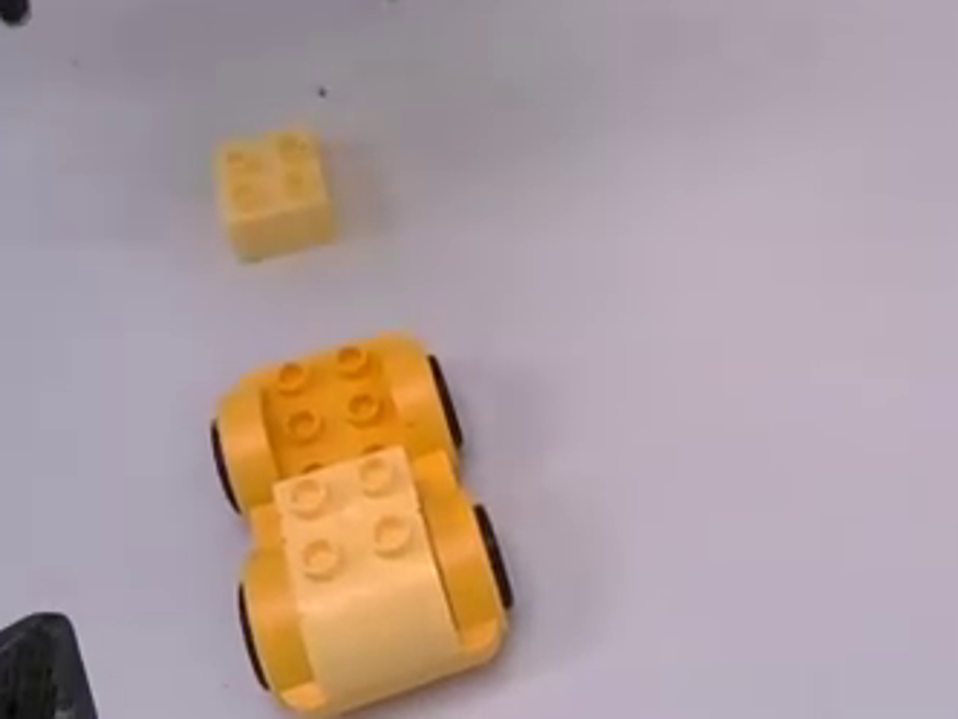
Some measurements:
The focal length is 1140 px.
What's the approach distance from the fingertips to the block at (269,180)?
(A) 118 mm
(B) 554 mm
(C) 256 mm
(C) 256 mm
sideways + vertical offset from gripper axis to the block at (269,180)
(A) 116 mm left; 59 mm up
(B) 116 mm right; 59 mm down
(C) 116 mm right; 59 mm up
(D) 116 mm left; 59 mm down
(D) 116 mm left; 59 mm down
